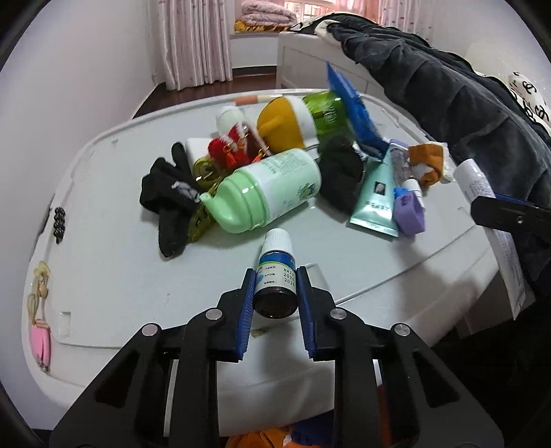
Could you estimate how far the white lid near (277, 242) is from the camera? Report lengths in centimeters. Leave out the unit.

13.4

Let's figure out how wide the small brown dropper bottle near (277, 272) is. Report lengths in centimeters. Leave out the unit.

2.1

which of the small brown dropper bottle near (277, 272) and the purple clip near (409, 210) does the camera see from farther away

purple clip

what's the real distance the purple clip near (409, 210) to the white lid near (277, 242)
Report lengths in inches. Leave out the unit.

4.6

